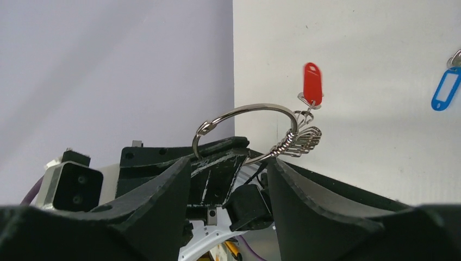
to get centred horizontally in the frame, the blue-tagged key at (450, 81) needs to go left.
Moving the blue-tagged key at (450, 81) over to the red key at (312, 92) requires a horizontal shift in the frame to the left.
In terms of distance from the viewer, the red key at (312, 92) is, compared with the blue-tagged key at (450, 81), farther.
